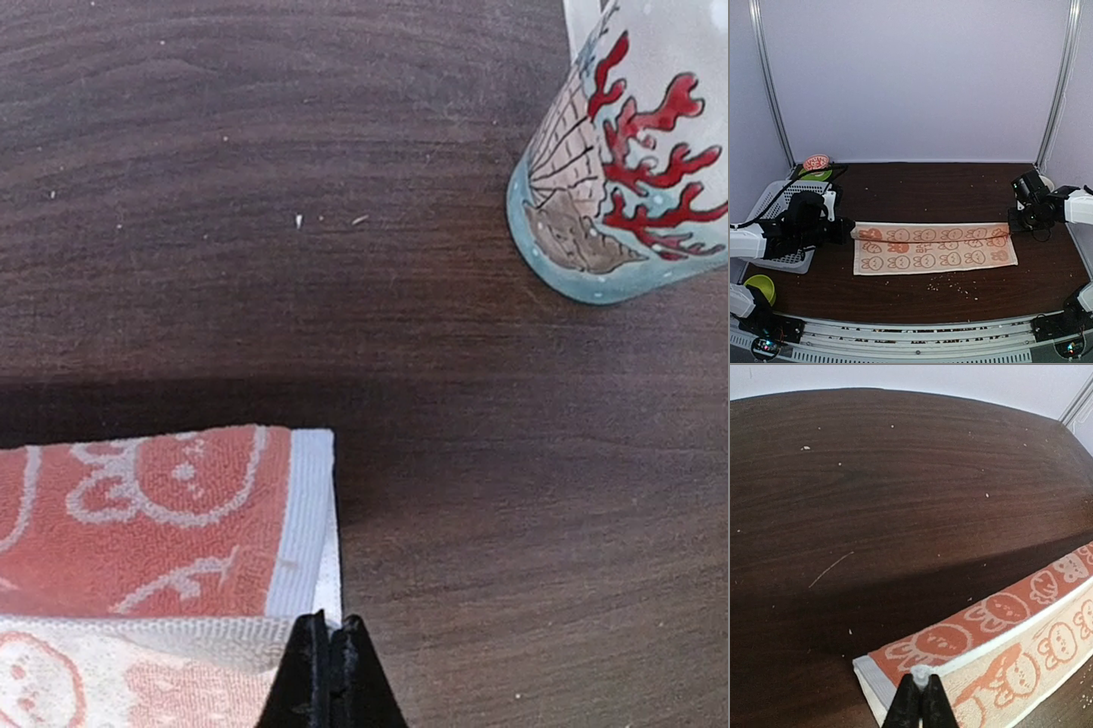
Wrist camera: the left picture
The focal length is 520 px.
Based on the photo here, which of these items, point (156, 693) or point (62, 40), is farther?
point (62, 40)

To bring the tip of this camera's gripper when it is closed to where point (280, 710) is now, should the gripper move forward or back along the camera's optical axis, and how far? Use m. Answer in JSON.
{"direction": "back", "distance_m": 0.032}

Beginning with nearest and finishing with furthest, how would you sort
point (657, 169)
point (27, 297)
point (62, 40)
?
point (657, 169), point (27, 297), point (62, 40)

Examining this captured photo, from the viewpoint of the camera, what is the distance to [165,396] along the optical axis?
174mm

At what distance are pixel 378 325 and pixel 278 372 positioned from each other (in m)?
0.040

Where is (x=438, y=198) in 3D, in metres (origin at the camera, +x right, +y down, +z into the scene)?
(0.030, -0.067, 0.199)

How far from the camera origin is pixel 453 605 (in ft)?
0.570

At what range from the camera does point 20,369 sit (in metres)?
0.168

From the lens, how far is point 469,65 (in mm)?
214

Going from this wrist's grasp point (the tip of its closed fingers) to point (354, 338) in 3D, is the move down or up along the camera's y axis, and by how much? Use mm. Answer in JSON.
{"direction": "up", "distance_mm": 63}

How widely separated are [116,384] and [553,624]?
0.190m

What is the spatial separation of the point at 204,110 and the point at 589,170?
15.6 centimetres

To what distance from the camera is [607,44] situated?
0.349 ft

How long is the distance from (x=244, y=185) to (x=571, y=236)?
0.404ft

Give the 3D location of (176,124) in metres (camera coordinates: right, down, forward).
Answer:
(-0.078, -0.102, 0.191)

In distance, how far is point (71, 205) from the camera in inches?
7.10

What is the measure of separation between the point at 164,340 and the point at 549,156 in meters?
0.149

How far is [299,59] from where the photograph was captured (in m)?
0.204

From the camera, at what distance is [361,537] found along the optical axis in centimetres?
17.4

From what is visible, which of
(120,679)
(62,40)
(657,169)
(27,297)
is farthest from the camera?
(62,40)

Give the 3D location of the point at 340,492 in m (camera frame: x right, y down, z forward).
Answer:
(-0.008, 0.045, 0.176)

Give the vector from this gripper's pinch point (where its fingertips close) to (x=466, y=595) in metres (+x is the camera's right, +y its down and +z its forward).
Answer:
(0.044, 0.031, 0.083)

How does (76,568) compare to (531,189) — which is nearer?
(76,568)

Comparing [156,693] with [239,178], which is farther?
[239,178]

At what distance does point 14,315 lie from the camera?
17.0 cm

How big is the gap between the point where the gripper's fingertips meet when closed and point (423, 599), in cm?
9.1

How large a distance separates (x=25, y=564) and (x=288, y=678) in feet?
0.350
